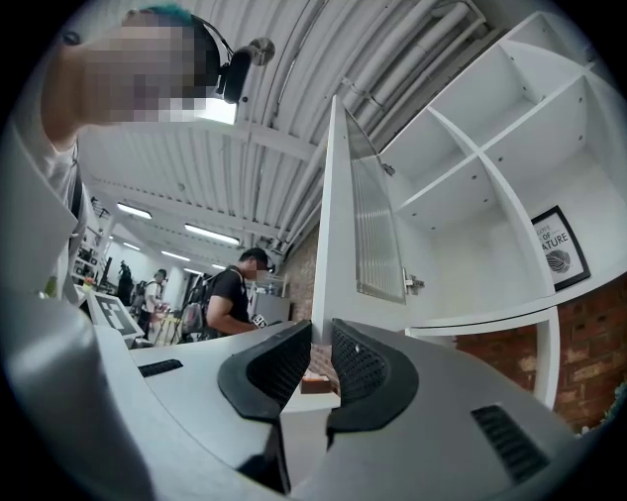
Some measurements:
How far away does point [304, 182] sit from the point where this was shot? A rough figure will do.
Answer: 143 cm
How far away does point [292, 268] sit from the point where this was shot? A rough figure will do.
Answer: 278 cm
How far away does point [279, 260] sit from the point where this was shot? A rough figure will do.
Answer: 366 cm
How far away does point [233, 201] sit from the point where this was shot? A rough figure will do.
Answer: 236 cm
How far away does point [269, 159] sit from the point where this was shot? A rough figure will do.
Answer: 163 cm
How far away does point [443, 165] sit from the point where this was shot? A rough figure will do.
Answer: 45 cm
